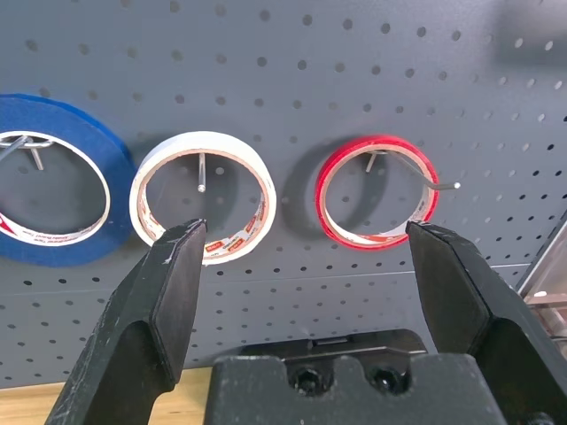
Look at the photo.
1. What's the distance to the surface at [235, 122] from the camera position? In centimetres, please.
22.8 cm.
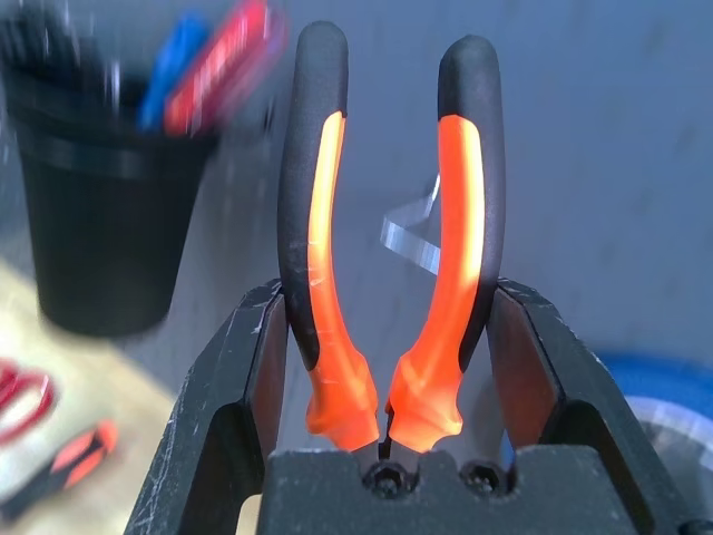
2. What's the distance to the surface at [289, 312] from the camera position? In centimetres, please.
11.9 cm.
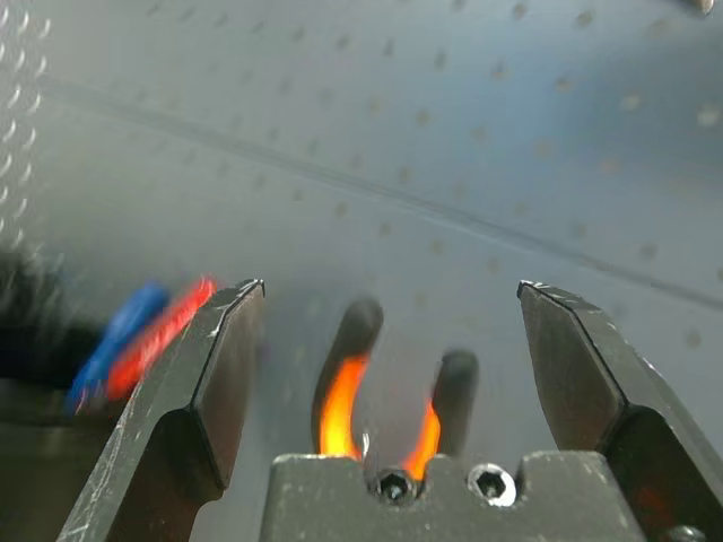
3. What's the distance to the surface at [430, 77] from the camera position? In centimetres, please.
19.4 cm.
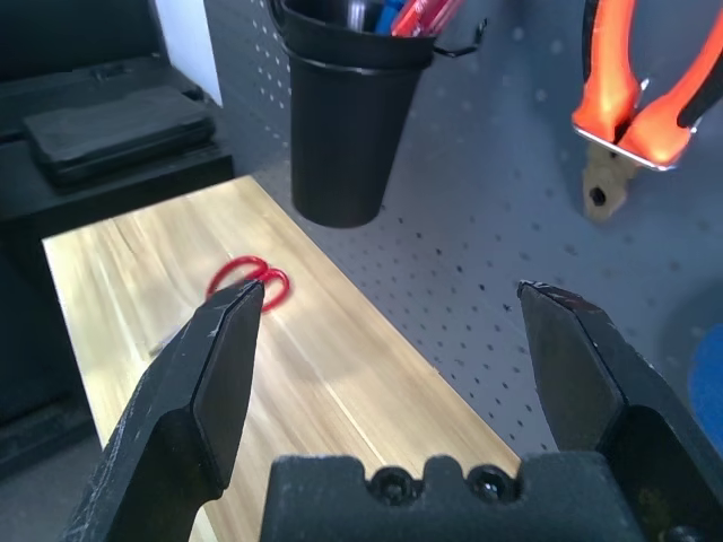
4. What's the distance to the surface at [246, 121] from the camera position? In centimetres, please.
61.6 cm.
